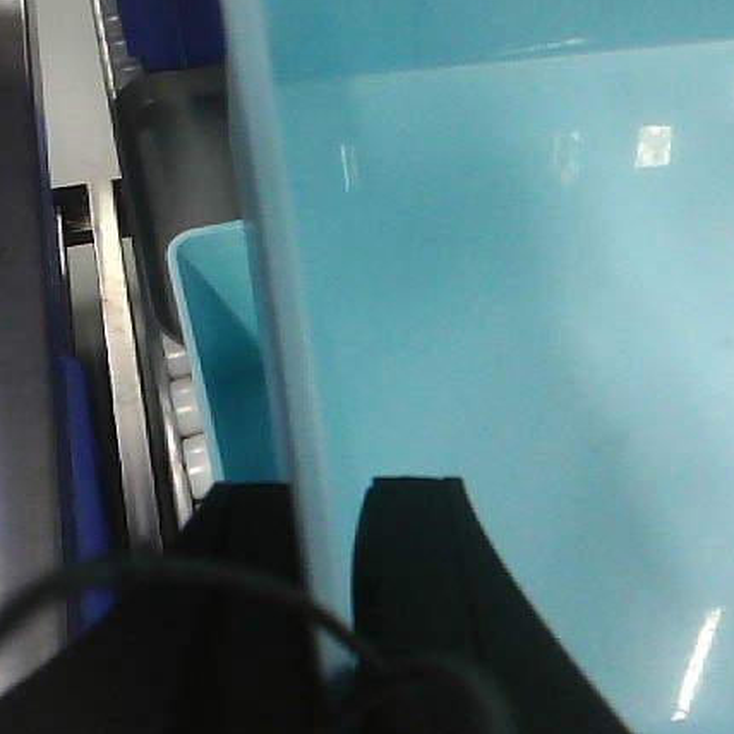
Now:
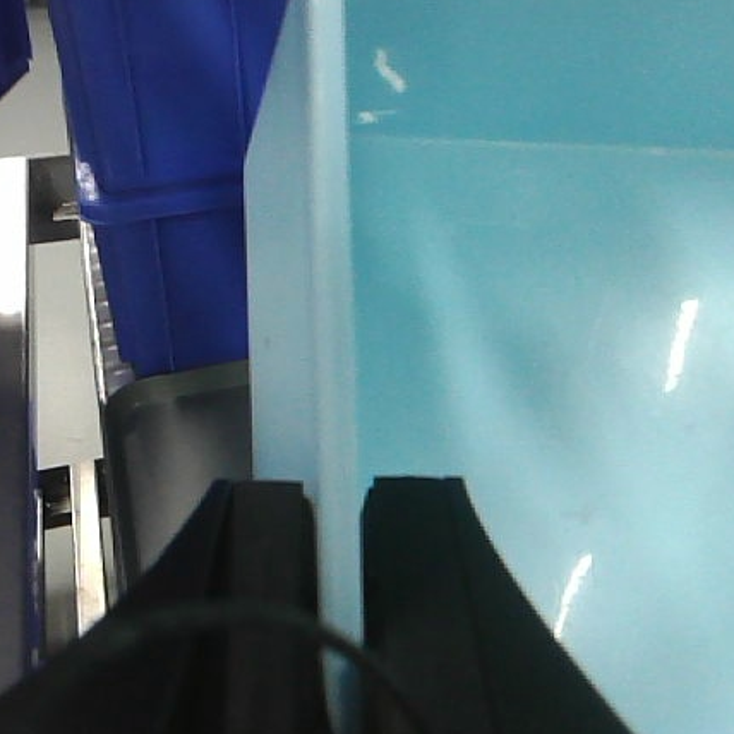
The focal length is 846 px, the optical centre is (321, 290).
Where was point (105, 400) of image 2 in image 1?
[115, 94]
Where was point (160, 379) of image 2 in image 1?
[172, 76]
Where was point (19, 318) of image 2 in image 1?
[18, 4]
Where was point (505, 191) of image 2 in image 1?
out of view
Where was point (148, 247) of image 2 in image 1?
out of view
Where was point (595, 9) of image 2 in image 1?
out of view
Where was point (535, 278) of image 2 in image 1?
out of view
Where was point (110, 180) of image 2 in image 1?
out of view
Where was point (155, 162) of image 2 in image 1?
out of view
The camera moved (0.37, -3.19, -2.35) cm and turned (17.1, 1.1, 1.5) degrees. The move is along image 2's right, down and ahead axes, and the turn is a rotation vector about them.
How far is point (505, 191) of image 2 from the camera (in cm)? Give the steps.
In image 1: out of view, so can't triangulate
Estimated depth ≈ 23.4 cm
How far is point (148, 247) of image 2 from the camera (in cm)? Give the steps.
In image 1: out of view, so can't triangulate
Estimated depth ≈ 59.3 cm
